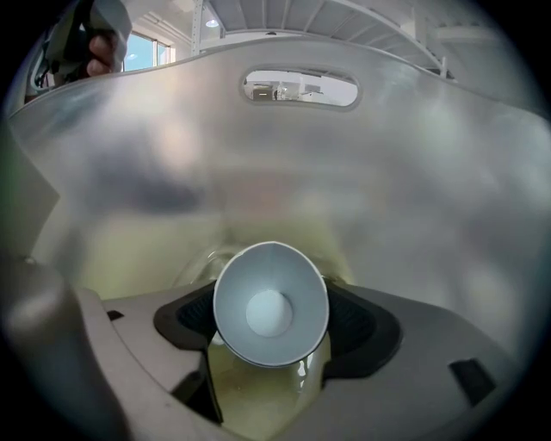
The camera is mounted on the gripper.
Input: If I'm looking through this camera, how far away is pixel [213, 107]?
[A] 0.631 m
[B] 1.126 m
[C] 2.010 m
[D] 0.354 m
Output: A
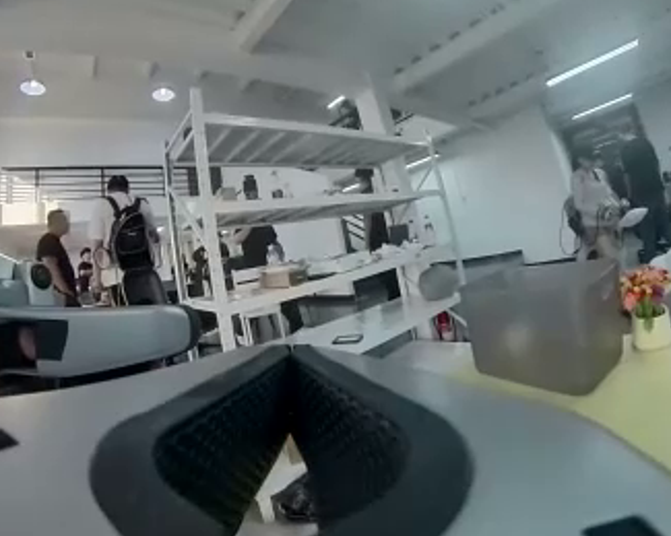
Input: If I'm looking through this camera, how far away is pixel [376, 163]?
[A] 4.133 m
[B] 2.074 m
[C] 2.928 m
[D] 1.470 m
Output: C
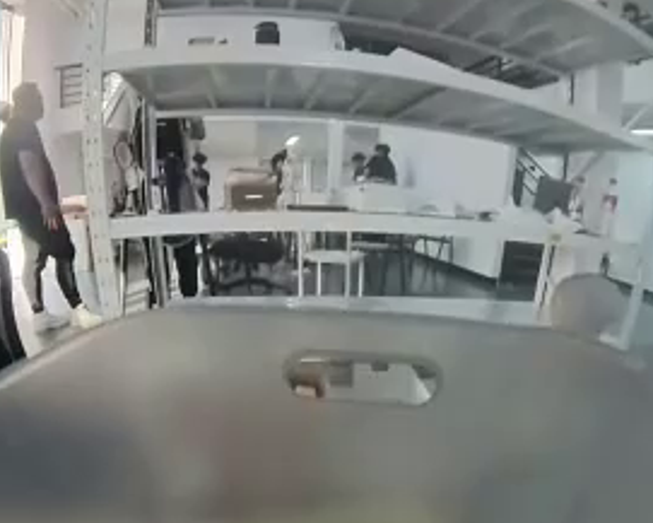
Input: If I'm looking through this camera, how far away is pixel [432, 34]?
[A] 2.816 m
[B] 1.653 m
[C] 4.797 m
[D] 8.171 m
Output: B
